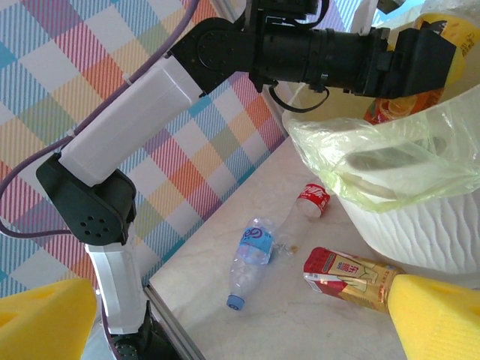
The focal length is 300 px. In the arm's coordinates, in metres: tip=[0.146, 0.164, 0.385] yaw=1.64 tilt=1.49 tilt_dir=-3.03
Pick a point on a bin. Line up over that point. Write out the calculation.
Bin: pixel (435, 226)
Where the gripper would land: below the image
Error right in the image ≈ 0.124 m
Error up in the image ≈ 0.195 m
Image right, in the arm's axes = (cos(yaw), sin(yaw)) = (cos(1.64), sin(1.64)) = (-0.069, 0.998)
Image up, in the arm's axes = (-sin(yaw), cos(yaw)) = (-0.998, -0.069)
Move = error right × image right + error up × image up = 0.124 × (-0.069, 0.998) + 0.195 × (-0.998, -0.069) = (-0.203, 0.110) m
Goal = tip + move = (0.146, 0.164) + (-0.203, 0.110) = (-0.057, 0.274) m
Distance to move = √((-0.203)² + 0.110²) = 0.231 m
Lined up before moving (within 0.02 m)? 0.231 ≥ 0.02, so no
